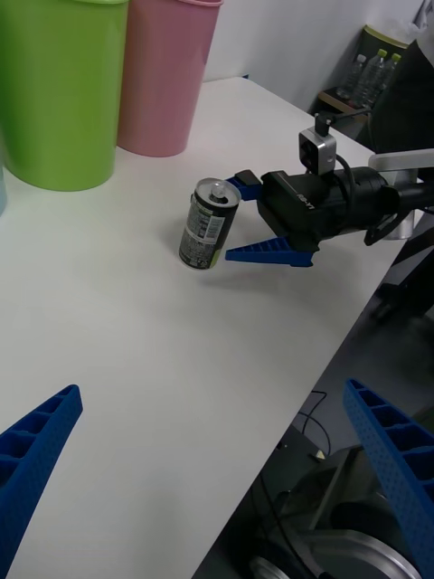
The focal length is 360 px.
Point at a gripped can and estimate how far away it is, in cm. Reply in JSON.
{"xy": [212, 210], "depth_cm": 38.6}
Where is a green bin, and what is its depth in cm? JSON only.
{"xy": [61, 79], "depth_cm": 37.5}
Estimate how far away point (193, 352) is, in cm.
37.5
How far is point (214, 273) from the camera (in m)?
0.457
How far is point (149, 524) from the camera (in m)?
0.271
